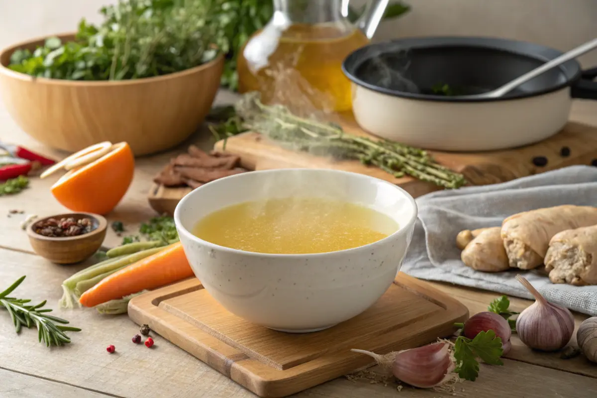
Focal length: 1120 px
The physical width of the white ceramic bowl seen at [296, 274] comes out to 124 millimeters.
A string stretched from the carrot seen at [141, 276] to the white ceramic bowl seen at [296, 274] would measure 150 millimeters.
The garlic clove seen at [418, 364] is roughly 22 millimeters across.
Measured end to end, the garlic clove seen at [418, 364] is approximately 58 millimeters.
The distance from the garlic clove seen at [418, 364] to the orange half seen at [97, 182] is 317 millimeters.
